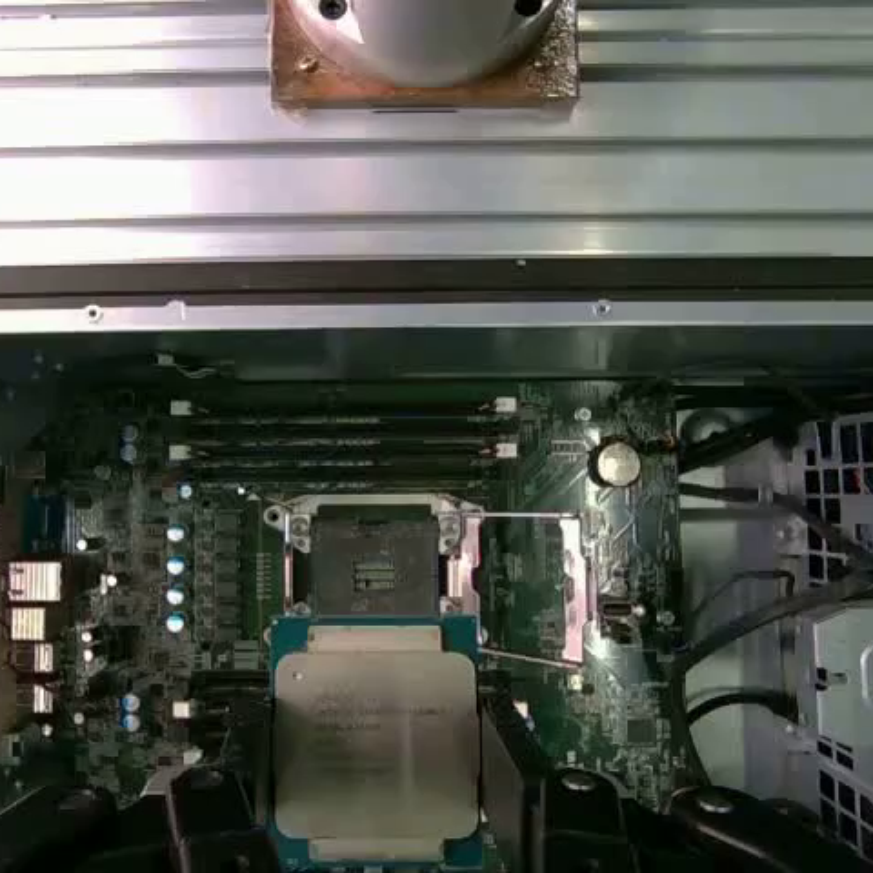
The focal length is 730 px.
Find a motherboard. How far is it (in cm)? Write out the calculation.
Pixel: (197, 510)
Edges: (10, 587), (681, 591)
Span in the image = sqrt((681 - 10)^2 + (591 - 587)^2) = 671 px
True span: about 30.0 cm
Distance from the camera = focal length * true span / span in the image = 730 * 30.0 / 671 = 32.6 cm
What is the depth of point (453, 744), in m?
0.150
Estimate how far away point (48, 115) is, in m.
0.367
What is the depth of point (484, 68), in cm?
35.3
